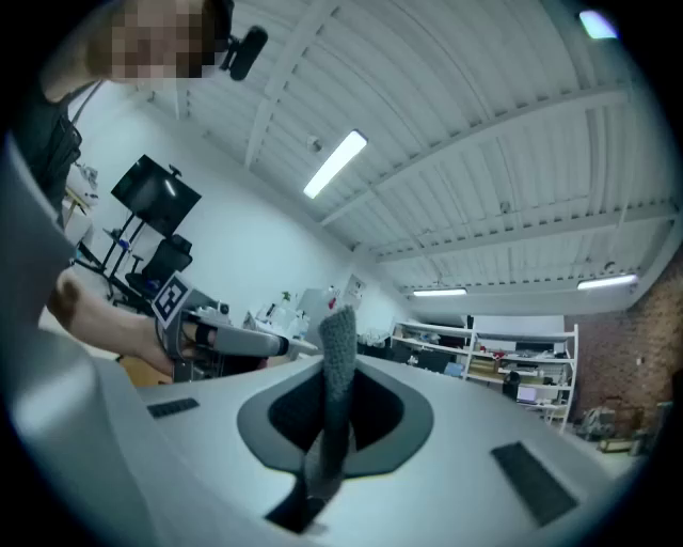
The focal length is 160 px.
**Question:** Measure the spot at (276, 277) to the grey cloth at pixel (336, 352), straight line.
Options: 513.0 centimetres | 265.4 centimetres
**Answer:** 265.4 centimetres

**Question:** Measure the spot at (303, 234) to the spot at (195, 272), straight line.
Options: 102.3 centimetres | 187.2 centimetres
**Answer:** 187.2 centimetres

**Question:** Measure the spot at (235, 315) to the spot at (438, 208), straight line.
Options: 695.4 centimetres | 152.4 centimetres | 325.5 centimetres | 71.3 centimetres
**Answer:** 325.5 centimetres

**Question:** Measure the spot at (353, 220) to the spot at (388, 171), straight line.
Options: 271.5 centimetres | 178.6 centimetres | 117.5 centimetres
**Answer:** 117.5 centimetres

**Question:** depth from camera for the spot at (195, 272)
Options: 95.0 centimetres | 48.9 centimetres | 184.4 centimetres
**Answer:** 184.4 centimetres

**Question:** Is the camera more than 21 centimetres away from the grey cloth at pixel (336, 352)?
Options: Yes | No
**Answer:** No

